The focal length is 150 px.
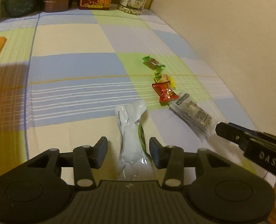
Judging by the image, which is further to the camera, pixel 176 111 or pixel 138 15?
pixel 138 15

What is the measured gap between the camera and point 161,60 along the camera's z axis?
32.8cm

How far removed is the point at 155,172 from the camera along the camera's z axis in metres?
0.169

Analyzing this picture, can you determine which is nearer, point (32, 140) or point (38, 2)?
point (32, 140)

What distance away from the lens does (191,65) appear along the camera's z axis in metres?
0.370

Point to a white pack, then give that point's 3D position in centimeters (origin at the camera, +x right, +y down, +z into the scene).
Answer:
[131,137], at (-0.7, 2.9, 17.1)

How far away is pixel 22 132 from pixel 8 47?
8.54 inches

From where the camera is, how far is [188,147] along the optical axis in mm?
214

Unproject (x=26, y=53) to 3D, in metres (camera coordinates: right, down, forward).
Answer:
(-0.211, -0.109, 0.213)

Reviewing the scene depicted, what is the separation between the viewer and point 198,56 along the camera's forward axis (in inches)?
16.96

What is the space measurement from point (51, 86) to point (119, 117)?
114 mm

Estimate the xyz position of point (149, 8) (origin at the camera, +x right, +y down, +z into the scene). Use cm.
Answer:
(6.0, -47.7, 57.8)

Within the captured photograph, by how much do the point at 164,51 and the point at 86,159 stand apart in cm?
35.1

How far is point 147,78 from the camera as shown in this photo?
275mm

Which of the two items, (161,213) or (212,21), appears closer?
(161,213)

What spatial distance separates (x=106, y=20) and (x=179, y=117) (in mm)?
346

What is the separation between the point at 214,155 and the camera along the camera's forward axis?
86 mm

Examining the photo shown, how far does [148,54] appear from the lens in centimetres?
32.7
